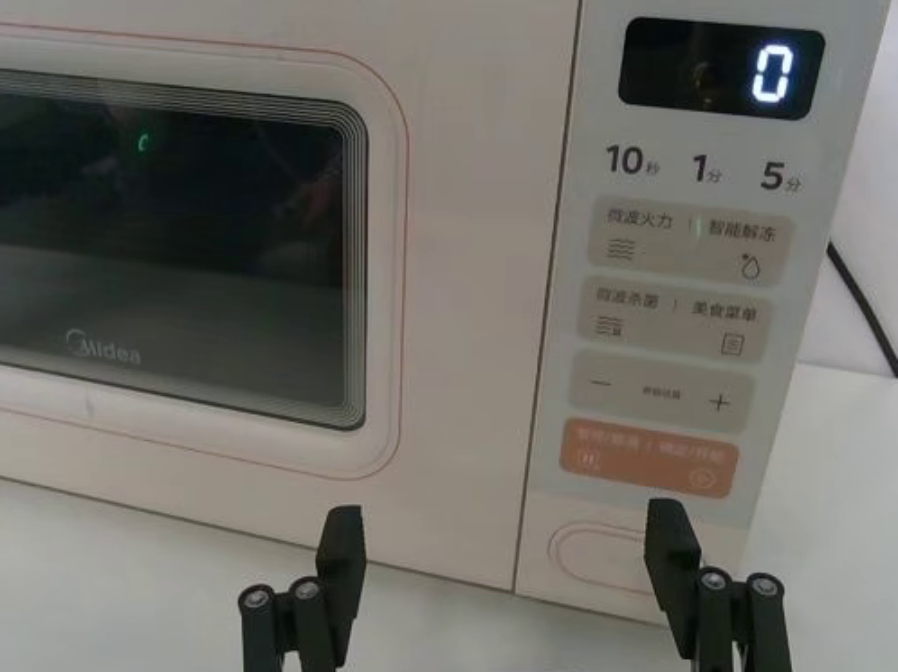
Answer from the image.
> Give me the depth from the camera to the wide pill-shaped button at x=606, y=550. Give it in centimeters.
26.3
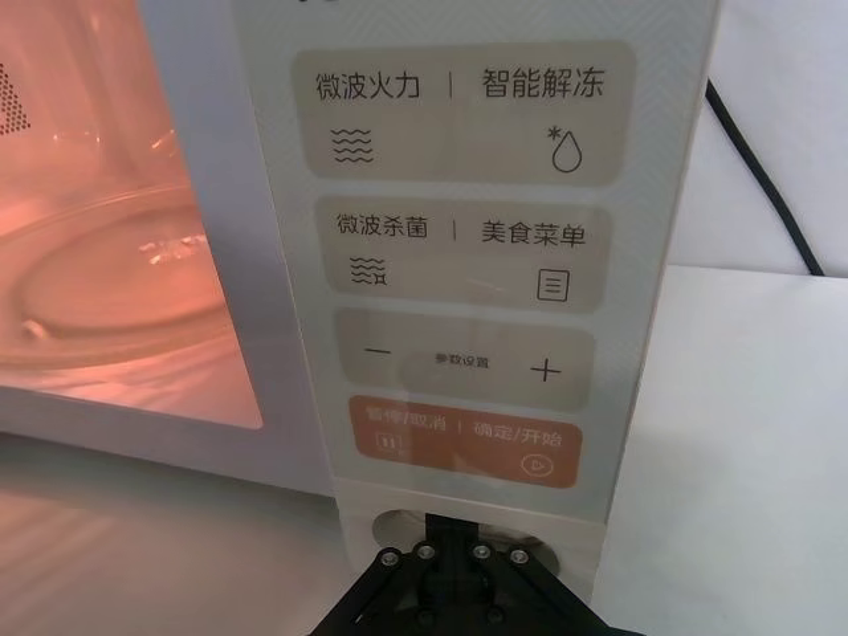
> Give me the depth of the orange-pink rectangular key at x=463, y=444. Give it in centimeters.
13.3
